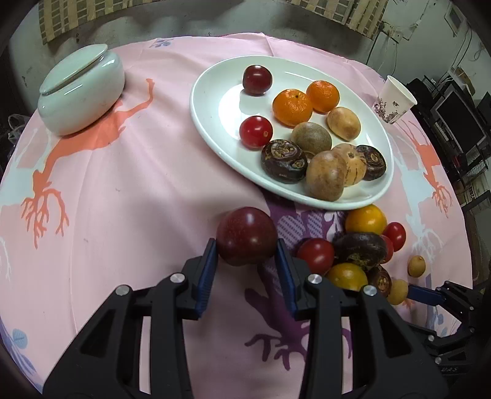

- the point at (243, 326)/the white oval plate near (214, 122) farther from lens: The white oval plate near (214, 122).
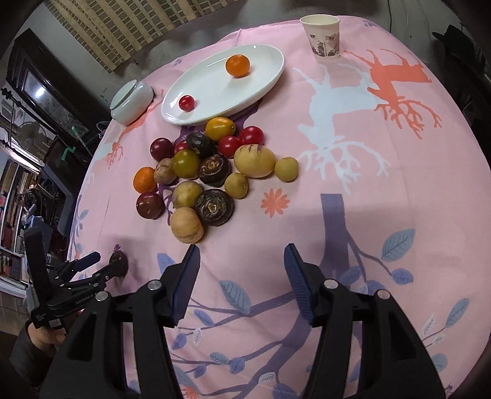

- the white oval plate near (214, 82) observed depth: 33 centimeters.
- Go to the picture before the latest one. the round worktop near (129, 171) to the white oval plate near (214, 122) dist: 10 centimeters.
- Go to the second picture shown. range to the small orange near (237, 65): 29 centimeters.
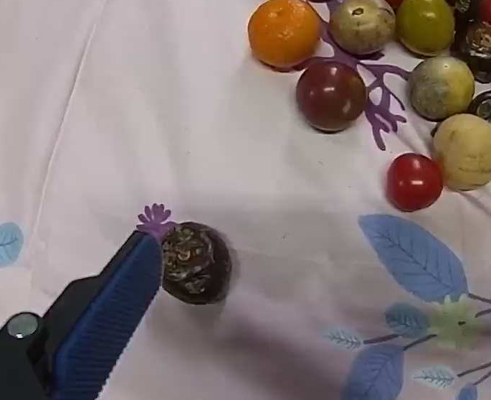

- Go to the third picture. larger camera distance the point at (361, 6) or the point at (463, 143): The point at (361, 6).
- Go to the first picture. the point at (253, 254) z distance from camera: 11 centimeters.
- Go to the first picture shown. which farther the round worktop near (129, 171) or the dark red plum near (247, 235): The round worktop.
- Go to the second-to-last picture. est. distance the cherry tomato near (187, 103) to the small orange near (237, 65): 12 centimeters.
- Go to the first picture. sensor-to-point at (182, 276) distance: 8 centimeters.
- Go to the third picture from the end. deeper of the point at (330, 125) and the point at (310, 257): The point at (330, 125).
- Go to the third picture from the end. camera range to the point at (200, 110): 16 centimeters.
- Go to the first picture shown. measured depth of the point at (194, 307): 7 centimeters.
